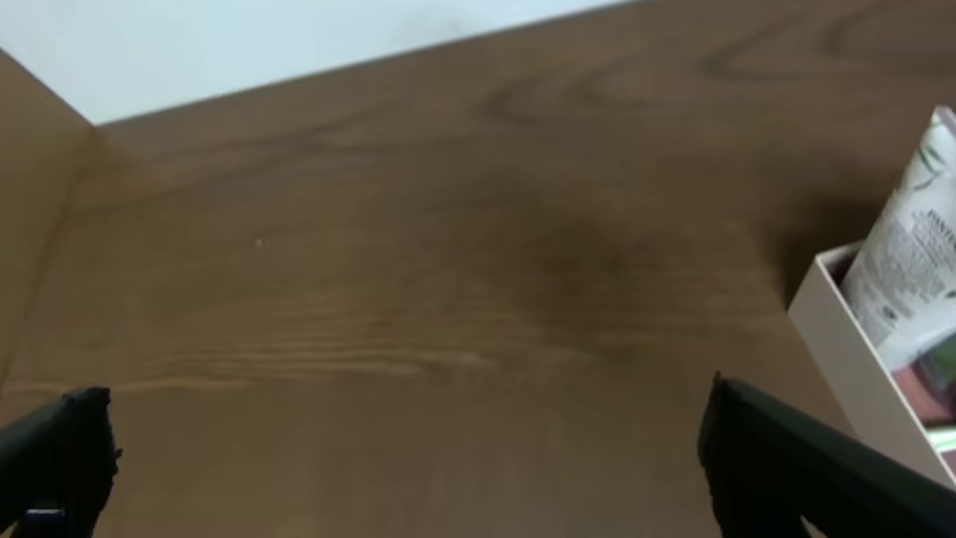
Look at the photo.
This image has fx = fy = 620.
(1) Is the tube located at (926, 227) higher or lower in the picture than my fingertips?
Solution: higher
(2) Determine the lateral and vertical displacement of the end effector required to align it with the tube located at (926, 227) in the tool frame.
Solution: 235 mm to the right; 58 mm down
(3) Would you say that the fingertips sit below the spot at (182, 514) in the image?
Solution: no
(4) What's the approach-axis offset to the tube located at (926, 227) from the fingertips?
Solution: 165 mm
